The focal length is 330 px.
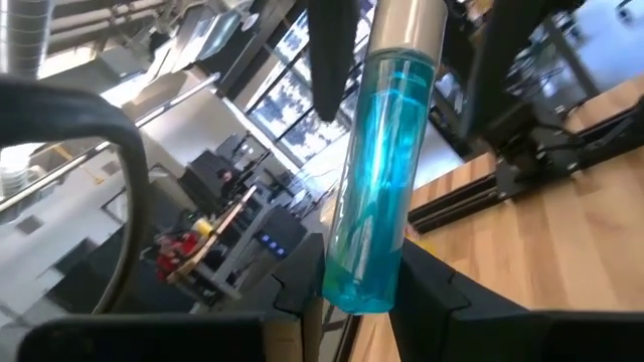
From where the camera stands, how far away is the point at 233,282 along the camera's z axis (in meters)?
3.574

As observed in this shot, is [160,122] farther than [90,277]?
Yes

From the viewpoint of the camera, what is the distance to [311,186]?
481.5 centimetres

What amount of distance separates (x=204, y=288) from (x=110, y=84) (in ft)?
7.459

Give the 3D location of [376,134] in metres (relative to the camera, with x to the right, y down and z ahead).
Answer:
(0.013, -0.013, 0.082)

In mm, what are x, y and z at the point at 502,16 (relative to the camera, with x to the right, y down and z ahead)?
(44, -41, 80)

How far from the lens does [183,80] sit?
4.763 m

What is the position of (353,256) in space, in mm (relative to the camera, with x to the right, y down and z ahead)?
(7, 18, 78)

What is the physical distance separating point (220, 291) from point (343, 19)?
11.751 feet

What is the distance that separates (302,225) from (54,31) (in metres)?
2.968

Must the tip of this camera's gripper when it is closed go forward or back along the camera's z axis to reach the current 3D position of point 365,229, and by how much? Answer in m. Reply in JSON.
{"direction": "back", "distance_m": 0.031}

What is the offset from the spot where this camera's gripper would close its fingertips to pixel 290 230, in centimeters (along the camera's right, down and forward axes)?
(-40.8, 53.3, 374.5)

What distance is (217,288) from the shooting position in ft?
10.890

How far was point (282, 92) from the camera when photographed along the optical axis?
4903 millimetres

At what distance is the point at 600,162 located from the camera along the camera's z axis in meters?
0.486

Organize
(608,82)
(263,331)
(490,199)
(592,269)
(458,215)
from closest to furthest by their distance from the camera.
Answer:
(263,331), (592,269), (490,199), (458,215), (608,82)

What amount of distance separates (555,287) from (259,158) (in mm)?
4481

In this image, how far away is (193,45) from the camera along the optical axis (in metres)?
4.227

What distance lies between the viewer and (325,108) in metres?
0.094

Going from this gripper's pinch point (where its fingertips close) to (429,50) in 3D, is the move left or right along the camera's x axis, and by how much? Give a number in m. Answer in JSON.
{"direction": "right", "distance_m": 0.018}

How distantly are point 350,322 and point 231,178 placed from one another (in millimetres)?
3912

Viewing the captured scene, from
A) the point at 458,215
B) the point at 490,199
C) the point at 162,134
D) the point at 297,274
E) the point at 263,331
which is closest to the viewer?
the point at 263,331

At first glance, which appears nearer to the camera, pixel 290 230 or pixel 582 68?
pixel 582 68

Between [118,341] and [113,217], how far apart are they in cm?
442.0

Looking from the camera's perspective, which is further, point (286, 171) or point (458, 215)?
point (286, 171)

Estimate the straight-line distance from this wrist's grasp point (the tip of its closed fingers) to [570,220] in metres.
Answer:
0.481

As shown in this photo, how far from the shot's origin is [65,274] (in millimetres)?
3423
